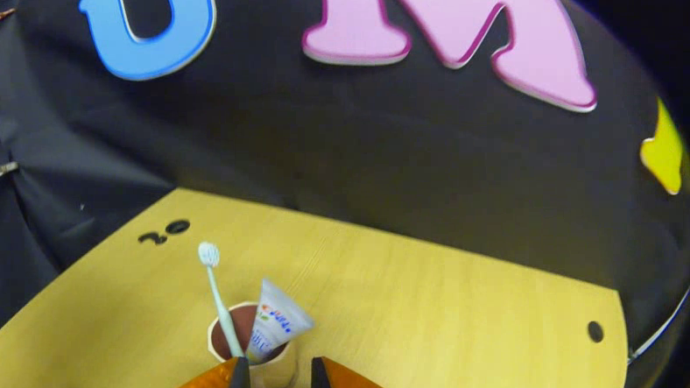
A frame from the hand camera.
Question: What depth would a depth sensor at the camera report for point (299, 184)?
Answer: 0.479 meters.

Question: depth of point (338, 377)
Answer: 0.103 meters.

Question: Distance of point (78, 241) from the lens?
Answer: 0.564 meters.

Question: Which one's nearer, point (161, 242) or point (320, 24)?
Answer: Point (320, 24).

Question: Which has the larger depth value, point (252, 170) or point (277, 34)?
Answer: Point (252, 170).

